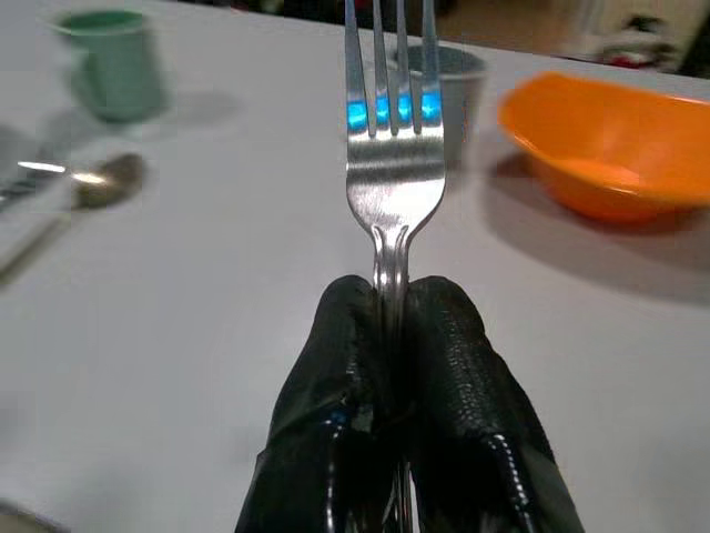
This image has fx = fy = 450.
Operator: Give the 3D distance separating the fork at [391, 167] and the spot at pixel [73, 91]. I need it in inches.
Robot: 16.1 inches
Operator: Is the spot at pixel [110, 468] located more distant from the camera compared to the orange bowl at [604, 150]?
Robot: No
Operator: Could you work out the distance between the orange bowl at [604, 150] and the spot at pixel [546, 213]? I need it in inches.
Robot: 4.0 inches
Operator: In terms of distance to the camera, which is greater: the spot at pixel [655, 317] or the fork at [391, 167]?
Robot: The spot at pixel [655, 317]
